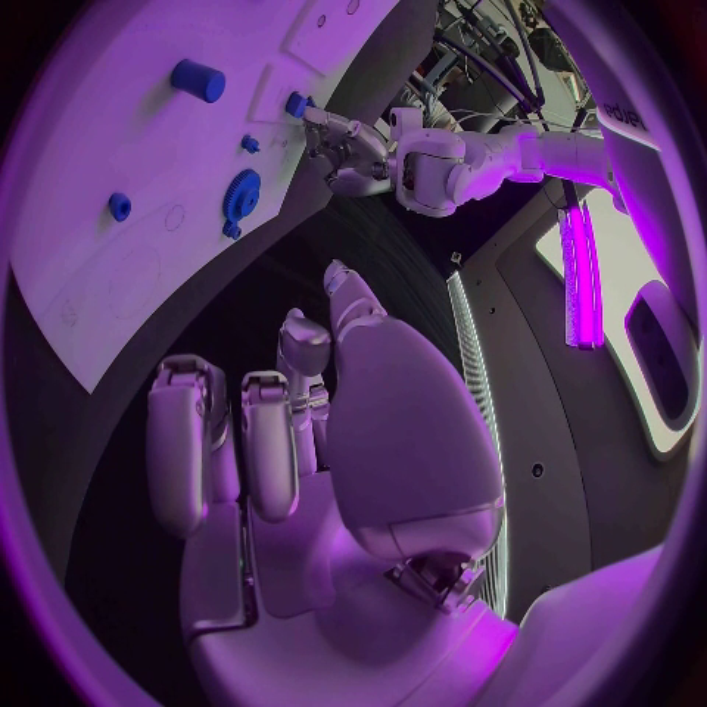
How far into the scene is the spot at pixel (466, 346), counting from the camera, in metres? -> Approximately 1.924 m.
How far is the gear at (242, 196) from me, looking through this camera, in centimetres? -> Approximately 19.6 cm.
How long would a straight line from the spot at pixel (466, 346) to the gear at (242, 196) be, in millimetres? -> Approximately 2228 mm.
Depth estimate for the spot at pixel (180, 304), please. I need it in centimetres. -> Approximately 23.5 cm.
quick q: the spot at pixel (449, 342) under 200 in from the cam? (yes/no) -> Yes.
